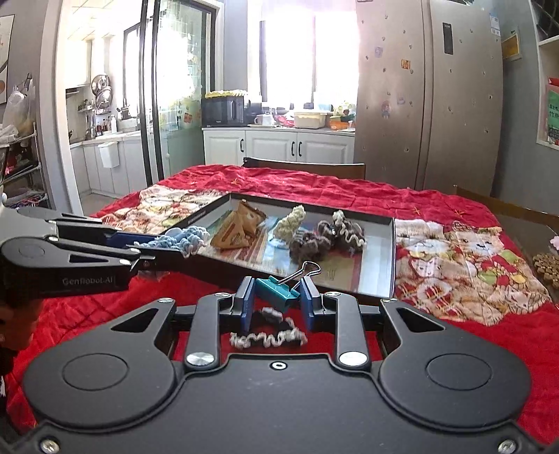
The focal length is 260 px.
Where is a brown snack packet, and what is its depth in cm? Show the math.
Position in the image: (230, 237)
Opposite edges: (213, 236), (242, 228)
Apparent span = sqrt((242 - 213)^2 + (236 - 228)^2) = 30 px
Real span ≈ 4.6 cm
Depth = focal length * real span / apparent span = 260 * 4.6 / 30 = 39.9 cm
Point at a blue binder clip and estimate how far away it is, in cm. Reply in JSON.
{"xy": [272, 290], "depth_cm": 13.8}
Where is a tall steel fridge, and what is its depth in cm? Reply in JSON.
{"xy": [429, 96], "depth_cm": 115.0}
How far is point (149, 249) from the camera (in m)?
0.182
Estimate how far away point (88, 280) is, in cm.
11.8
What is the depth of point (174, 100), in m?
1.965
